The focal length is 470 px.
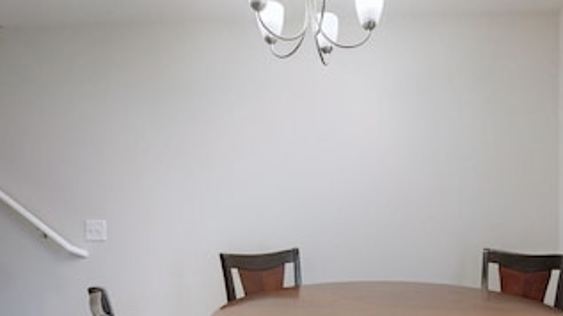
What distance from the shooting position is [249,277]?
229cm

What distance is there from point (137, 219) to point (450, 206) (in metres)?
1.85

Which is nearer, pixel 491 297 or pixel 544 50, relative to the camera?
pixel 491 297

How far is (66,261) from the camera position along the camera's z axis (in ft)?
9.75

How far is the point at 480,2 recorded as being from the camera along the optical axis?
2.48 meters

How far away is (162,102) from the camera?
2.94 meters

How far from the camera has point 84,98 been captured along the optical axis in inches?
120

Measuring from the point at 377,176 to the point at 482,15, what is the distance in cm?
108

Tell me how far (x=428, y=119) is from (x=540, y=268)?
1.06m

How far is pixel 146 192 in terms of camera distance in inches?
115

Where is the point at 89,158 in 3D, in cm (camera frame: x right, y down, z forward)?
(-112, 3, 300)

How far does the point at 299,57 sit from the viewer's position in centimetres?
279

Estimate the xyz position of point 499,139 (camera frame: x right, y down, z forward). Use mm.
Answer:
(1250, -107, 2527)

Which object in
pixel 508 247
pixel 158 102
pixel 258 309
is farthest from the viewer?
pixel 158 102

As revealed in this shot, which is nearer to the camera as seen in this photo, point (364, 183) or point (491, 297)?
point (491, 297)

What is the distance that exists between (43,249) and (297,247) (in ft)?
5.10

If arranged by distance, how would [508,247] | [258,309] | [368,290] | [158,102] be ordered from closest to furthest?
[258,309]
[368,290]
[508,247]
[158,102]

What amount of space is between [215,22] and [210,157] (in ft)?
2.58

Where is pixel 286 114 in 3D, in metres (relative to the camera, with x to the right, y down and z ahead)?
(0.05, -0.24, 2.78)

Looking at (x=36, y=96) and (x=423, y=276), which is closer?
(x=423, y=276)

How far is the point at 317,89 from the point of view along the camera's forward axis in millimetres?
2759

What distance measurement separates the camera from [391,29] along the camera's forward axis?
106 inches

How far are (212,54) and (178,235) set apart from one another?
1.08m
